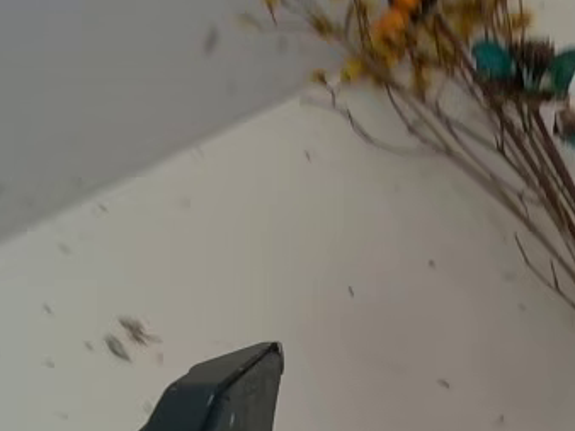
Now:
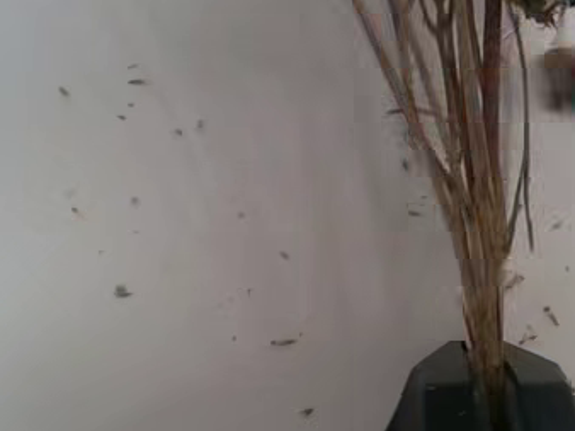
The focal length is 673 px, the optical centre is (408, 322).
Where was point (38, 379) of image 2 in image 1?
[399, 303]
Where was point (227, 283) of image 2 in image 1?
[477, 254]
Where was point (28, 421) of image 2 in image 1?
[397, 320]
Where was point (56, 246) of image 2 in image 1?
[399, 249]
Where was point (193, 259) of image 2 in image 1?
[460, 246]
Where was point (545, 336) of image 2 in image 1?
out of view
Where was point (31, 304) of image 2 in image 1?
[392, 273]
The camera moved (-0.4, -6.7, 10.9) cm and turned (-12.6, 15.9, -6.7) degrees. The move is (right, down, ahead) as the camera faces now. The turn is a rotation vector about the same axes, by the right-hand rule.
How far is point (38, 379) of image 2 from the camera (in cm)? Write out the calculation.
Same point in image 1: (399, 303)
Lens distortion: small
With the camera's turn undone = (399, 303) rotated by (12.6, -15.9, 6.7) degrees = (214, 134)
Shift in y = 134 - 379 = -245 px
Pixels from centre = 134 - 322 = -188 px
Depth = (focal length · move down - pixels from centre · move ahead) / shift = (673 · (-6.7) - (-188) · 10.9) / (-245) = (-4509.1 - (-2049.2)) / (-245) = -2459.9 / (-245) = 10.0 cm
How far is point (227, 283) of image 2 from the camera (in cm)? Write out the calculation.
Same point in image 1: (477, 254)
Lens distortion: small
With the camera's turn undone = (477, 254) rotated by (12.6, -15.9, 6.7) degrees = (304, 94)
Shift in y = 94 - 283 = -189 px
Pixels from centre = 94 - 322 = -228 px
Depth = (focal length · move down - pixels from centre · move ahead) / shift = (673 · (-6.7) - (-228) · 10.9) / (-189) = (-4509.1 - (-2485.2)) / (-189) = -2023.9 / (-189) = 10.7 cm
